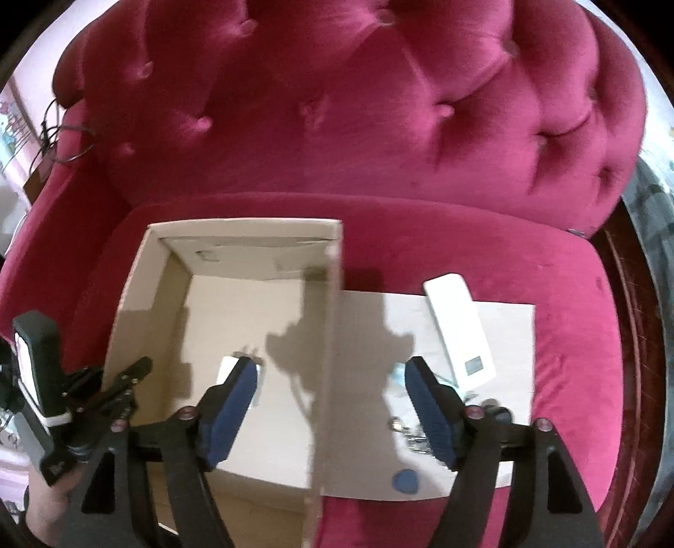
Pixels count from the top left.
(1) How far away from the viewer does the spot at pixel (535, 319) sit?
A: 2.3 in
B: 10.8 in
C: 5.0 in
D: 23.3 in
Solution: B
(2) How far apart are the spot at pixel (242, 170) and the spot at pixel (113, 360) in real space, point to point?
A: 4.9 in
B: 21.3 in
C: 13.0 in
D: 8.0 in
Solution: C
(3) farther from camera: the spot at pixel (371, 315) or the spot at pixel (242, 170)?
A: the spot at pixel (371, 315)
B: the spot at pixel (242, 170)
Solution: B
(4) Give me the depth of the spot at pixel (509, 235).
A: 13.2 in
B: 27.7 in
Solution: A
